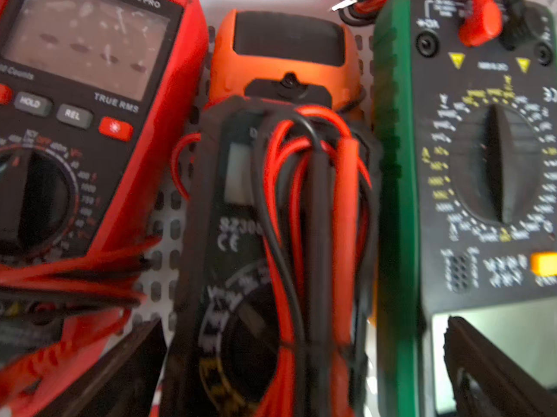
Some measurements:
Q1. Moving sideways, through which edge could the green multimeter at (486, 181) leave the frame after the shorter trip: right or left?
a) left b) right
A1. b) right

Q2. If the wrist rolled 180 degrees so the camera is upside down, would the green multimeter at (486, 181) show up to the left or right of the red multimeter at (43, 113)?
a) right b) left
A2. b) left

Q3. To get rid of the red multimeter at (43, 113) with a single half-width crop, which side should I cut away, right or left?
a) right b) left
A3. b) left

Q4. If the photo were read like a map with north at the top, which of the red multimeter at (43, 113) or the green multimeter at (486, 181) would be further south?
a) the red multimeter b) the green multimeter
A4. b) the green multimeter

